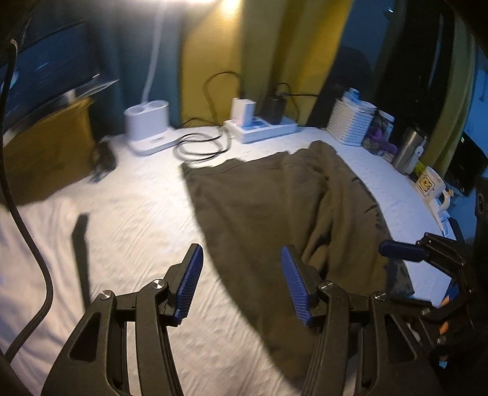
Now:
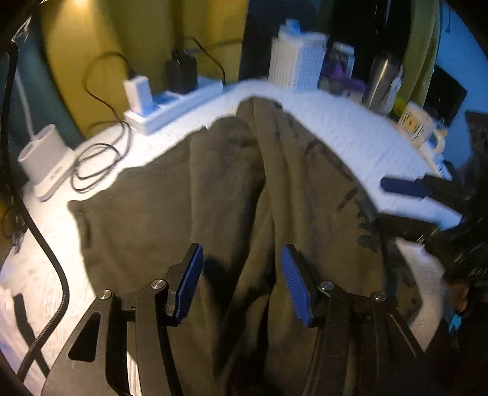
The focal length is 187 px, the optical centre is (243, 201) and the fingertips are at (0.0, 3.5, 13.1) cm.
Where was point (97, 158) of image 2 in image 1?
[200, 143]
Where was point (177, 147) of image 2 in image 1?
[271, 159]
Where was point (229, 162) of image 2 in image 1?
[310, 177]
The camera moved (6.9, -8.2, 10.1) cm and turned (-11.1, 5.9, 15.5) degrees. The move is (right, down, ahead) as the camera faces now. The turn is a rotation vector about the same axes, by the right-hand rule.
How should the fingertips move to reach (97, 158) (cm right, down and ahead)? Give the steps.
Match in image 1: (200, 143)
Lens distortion: too large to triangulate
Depth by eye ≈ 22.1 cm
Right of the camera ≈ -22.8 cm
Down from the camera ≈ -6.8 cm
From the fingertips = (right, down, depth) − fingertips = (-22.8, -6.8, 22.1) − (0.0, 3.5, 13.1) = (-22.8, -10.3, 9.0) cm
If I closed now, would that point be between the fingertips? no
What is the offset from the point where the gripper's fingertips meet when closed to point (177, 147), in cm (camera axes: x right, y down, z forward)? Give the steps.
Match in image 1: (271, 159)
Lens distortion: too large to triangulate
Depth by eye ≈ 22.3 cm
Right of the camera ≈ -8.4 cm
Down from the camera ≈ -7.0 cm
From the fingertips = (right, down, depth) − fingertips = (-8.4, -7.0, 22.3) − (0.0, 3.5, 13.1) = (-8.4, -10.5, 9.2) cm
If I closed now, would that point be between the fingertips? no
